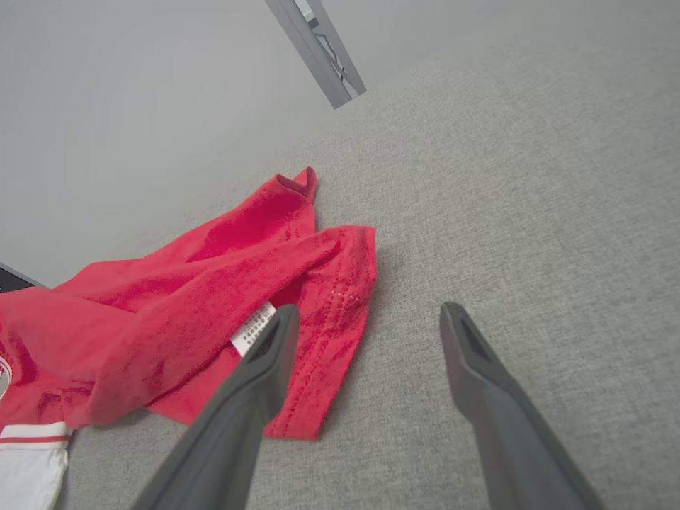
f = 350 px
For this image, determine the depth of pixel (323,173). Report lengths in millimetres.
about 263 millimetres
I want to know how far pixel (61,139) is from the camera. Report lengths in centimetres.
about 67.8 centimetres
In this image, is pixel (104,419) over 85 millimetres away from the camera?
yes
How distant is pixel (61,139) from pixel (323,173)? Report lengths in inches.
about 26.7 inches
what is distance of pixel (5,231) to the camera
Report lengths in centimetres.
about 84.7 centimetres
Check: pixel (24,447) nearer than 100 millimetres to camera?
no
